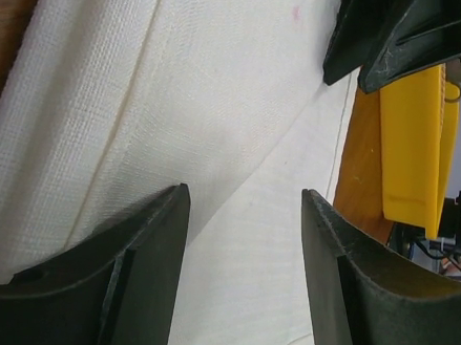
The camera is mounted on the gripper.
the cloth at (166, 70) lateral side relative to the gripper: Left
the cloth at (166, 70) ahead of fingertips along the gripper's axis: 2.7 cm
